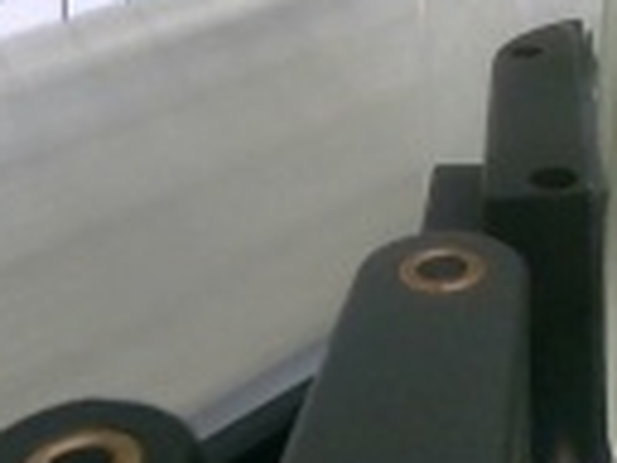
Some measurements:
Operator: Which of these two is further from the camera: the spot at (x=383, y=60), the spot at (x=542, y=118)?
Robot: Of the spot at (x=383, y=60) and the spot at (x=542, y=118), the one with the larger depth is the spot at (x=383, y=60).
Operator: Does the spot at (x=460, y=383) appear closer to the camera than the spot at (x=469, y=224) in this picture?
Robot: Yes
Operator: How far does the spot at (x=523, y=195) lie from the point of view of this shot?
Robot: Looking through the camera, the spot at (x=523, y=195) is about 8.0 cm away.
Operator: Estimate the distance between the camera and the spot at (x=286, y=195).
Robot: From the lens, the spot at (x=286, y=195) is about 37.2 cm away.
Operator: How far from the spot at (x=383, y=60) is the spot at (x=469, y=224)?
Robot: The 3D distance between the spot at (x=469, y=224) and the spot at (x=383, y=60) comes to 34.1 cm.
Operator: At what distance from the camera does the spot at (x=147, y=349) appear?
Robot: The camera sees the spot at (x=147, y=349) at a depth of 33.0 cm.
